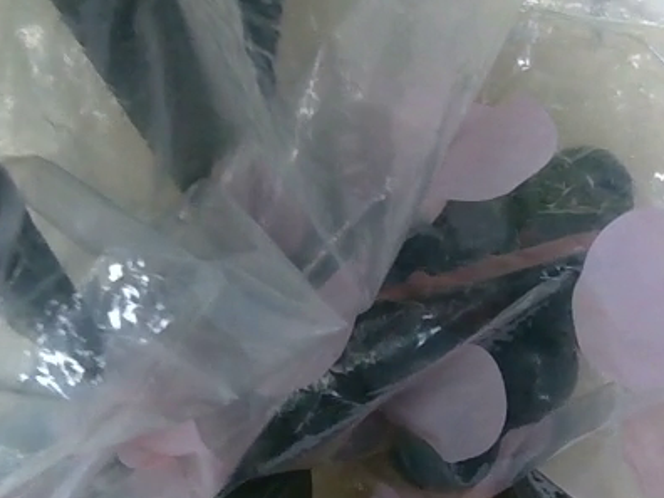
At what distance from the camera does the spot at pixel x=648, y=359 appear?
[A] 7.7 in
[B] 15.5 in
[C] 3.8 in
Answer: C
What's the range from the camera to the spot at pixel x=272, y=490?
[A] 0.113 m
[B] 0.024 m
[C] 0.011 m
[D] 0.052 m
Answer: A
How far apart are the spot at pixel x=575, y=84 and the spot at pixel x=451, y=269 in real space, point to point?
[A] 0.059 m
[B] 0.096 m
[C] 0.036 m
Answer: A
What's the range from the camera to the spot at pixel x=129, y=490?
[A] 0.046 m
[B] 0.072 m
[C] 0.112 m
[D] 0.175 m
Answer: C
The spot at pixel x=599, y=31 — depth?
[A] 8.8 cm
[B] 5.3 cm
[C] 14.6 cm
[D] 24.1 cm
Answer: C
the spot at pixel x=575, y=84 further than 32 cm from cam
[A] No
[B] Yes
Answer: A
